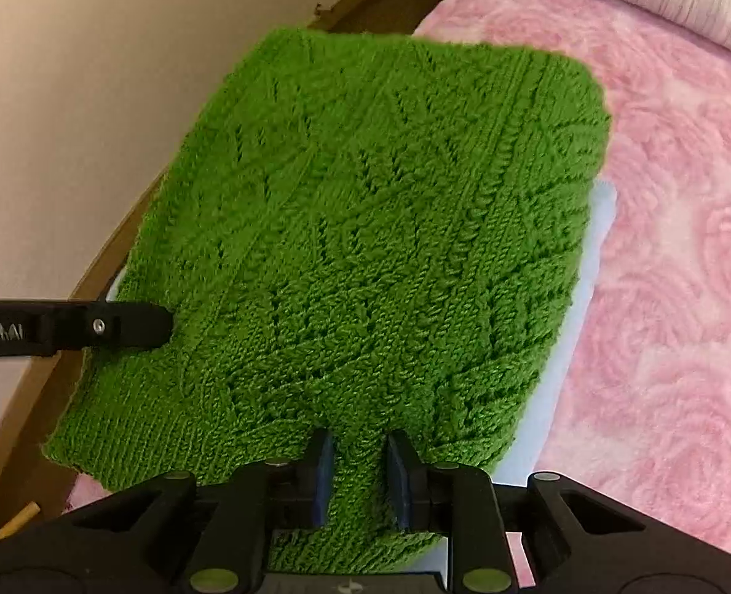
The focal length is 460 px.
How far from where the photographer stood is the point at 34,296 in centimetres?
89.4

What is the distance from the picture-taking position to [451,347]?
0.155 metres

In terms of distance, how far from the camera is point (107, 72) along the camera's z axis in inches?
33.83

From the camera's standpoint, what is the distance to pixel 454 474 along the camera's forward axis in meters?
0.094

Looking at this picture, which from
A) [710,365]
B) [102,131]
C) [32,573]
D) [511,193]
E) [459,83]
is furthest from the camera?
[102,131]

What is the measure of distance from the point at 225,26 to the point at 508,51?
1.219 m

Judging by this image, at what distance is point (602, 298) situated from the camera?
0.905 feet

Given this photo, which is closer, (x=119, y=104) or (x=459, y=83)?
(x=459, y=83)

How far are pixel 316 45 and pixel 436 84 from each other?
0.271 ft

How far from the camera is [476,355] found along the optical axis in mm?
155

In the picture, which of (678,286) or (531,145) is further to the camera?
(678,286)

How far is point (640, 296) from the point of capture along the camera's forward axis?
272 mm

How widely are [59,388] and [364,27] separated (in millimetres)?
1542

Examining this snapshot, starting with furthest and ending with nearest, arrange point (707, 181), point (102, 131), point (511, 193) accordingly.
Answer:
point (102, 131), point (707, 181), point (511, 193)

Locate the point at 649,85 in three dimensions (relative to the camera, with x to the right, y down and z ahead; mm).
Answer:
(294, -229, 377)

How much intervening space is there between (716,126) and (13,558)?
21.84 inches

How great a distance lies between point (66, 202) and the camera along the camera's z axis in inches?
35.58

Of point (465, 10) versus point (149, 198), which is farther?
point (149, 198)

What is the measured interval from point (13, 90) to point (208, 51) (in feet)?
1.909

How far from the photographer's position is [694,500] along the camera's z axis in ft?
0.662

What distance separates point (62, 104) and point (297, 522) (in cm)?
106.8

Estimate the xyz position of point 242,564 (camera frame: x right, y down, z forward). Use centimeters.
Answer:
(-1.8, 3.9, 5.8)

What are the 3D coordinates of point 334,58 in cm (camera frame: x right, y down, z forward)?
(-1.6, -13.1, 22.7)
